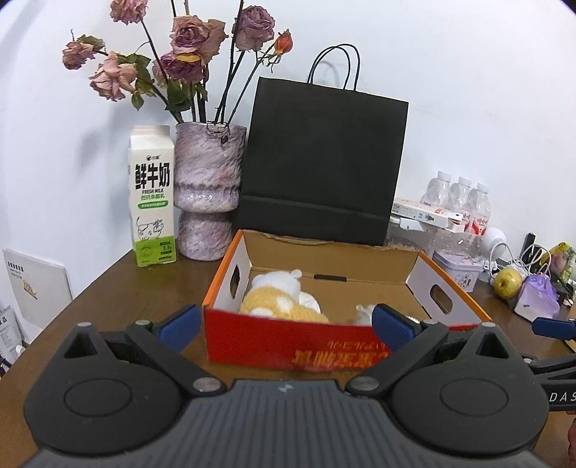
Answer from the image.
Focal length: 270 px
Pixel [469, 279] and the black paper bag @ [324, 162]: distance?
15.1 inches
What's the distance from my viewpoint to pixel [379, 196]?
16.7 inches
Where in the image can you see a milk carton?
[153, 198]
